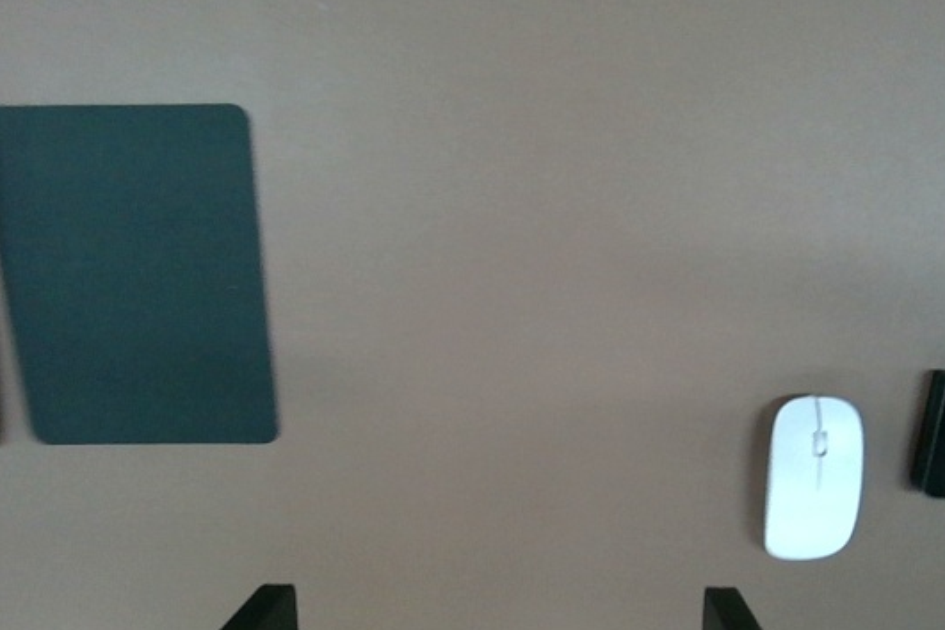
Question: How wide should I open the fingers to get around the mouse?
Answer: Approximately 5.9 cm.

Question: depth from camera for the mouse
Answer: 42.9 cm or so.

